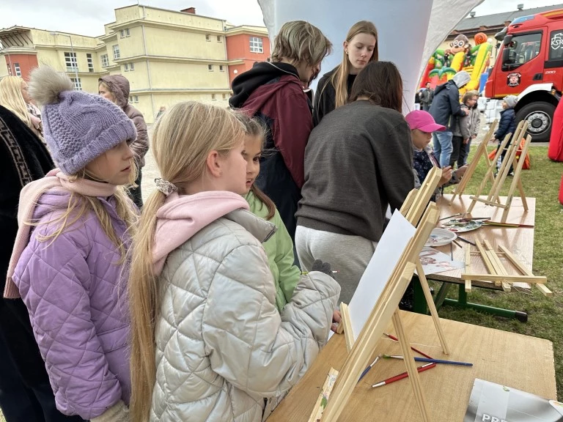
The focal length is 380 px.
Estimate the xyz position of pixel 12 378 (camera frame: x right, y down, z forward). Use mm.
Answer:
(-1066, 663, 1496)

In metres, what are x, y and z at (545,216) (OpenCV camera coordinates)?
(3.15, 0.07, 4.52)

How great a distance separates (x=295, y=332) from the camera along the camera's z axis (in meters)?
0.88

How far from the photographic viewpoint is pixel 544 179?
600 centimetres

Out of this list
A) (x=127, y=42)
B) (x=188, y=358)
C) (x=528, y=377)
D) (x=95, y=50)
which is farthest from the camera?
(x=95, y=50)

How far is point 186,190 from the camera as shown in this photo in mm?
988

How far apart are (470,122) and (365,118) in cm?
606

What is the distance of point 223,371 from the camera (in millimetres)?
789

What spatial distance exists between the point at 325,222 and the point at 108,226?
0.90 metres

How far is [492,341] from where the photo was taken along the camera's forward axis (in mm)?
1221

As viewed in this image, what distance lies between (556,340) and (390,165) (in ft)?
6.25

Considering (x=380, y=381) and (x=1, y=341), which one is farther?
(x=1, y=341)

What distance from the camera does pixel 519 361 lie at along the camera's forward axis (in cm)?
112

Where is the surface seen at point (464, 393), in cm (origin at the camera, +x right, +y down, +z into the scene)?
(48, 48, 100)

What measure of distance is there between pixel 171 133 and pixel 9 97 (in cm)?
222

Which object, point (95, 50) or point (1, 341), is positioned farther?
point (95, 50)

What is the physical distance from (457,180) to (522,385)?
2273 millimetres

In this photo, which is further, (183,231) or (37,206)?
(37,206)

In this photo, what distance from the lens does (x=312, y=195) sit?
1.75m

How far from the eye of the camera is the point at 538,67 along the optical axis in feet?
28.6

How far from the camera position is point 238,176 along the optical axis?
1.00m

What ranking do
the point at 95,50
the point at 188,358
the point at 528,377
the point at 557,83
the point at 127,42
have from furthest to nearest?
the point at 95,50
the point at 127,42
the point at 557,83
the point at 528,377
the point at 188,358

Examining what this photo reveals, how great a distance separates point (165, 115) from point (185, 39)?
3359cm
